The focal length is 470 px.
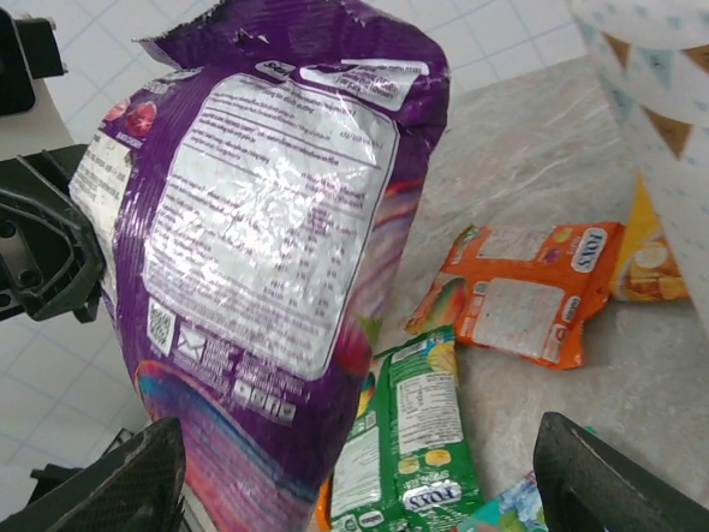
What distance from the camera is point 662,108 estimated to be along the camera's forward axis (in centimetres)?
11.3

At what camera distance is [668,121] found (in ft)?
0.376

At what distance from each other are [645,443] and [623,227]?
0.560 ft

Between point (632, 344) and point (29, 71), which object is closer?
point (29, 71)

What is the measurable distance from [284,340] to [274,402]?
0.014 metres

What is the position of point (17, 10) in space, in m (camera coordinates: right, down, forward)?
(-0.482, -0.366, 0.662)

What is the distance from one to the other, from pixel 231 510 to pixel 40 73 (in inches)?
7.65

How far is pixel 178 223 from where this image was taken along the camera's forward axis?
0.387ft

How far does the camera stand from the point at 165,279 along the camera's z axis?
11.9 centimetres

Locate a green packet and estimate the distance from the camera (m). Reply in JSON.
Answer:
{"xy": [409, 447], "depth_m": 0.345}

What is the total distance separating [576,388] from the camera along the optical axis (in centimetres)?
32.3

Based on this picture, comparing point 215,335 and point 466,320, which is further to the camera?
point 466,320

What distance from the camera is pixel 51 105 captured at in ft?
0.675

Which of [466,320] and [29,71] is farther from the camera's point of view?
[466,320]

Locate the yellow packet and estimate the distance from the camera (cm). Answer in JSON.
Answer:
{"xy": [653, 261], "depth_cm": 32.4}

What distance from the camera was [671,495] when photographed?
6.2 cm

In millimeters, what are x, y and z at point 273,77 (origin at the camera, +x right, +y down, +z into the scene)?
(-21, -48, 119)

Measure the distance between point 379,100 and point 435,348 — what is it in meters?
0.310

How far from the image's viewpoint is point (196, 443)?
0.117 metres
